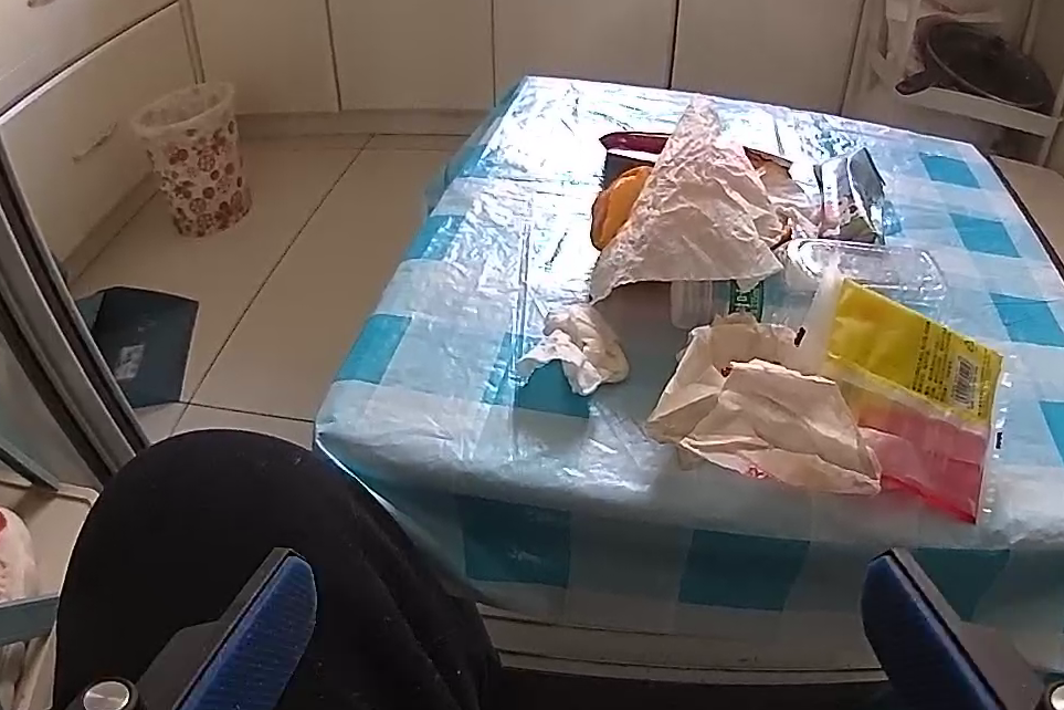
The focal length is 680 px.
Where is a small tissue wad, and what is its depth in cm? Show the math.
Position in the image: (582, 348)
Edges: (544, 334), (618, 383)
Apparent span = √((618 − 544)² + (383 − 334)²) = 89 px
Physical span ≈ 4.6 cm
Depth = focal length × physical span / apparent span = 680 × 4.6 / 89 = 35.1 cm
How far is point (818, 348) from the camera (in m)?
0.332
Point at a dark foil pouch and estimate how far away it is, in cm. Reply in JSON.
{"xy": [853, 187], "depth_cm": 43.6}
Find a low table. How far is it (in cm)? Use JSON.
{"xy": [456, 298], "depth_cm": 40.6}
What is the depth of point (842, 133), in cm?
61.4
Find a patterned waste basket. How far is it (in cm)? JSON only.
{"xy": [190, 159], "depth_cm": 108.0}
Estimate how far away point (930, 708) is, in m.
0.082
